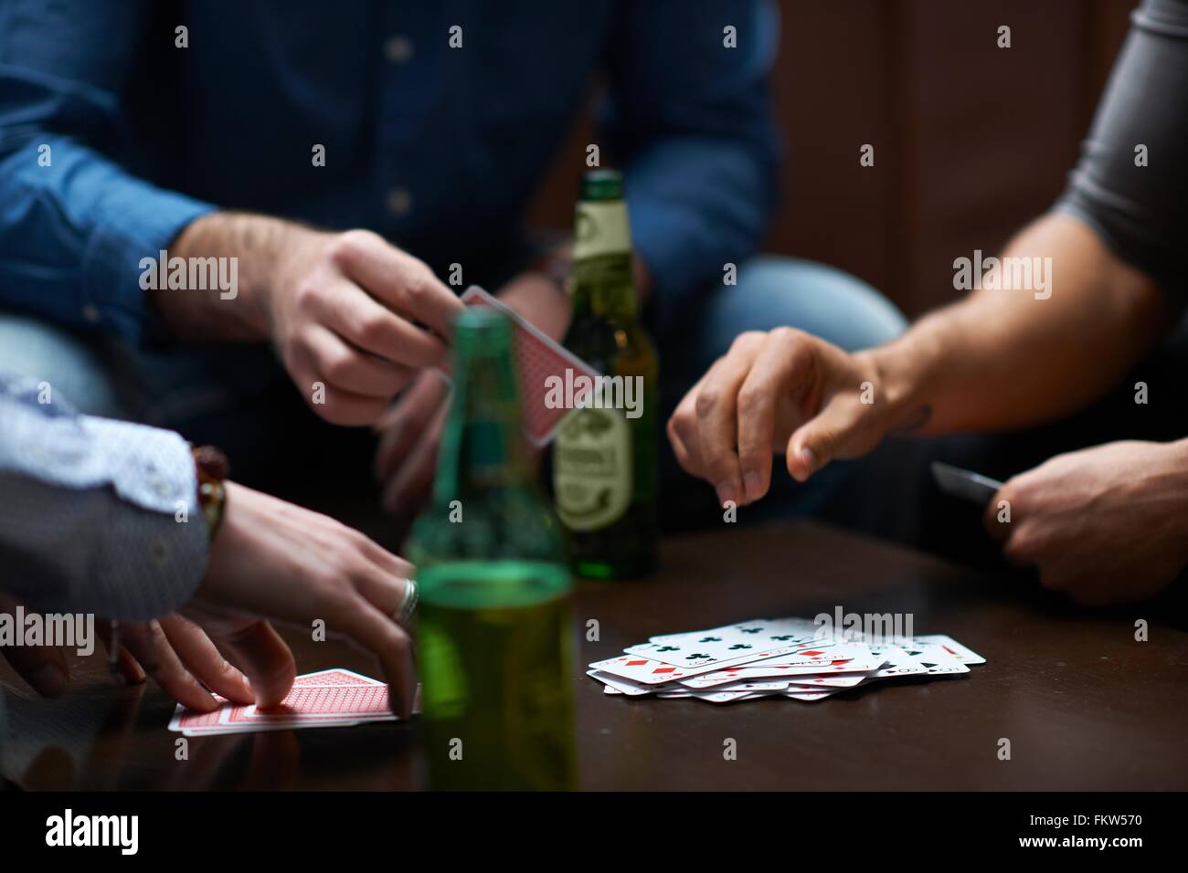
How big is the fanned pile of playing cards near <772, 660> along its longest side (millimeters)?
202
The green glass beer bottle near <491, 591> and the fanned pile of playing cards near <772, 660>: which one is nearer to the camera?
green glass beer bottle
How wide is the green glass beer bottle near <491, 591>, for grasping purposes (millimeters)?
62
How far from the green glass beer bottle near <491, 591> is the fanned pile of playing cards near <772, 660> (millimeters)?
245
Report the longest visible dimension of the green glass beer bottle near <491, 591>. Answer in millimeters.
197
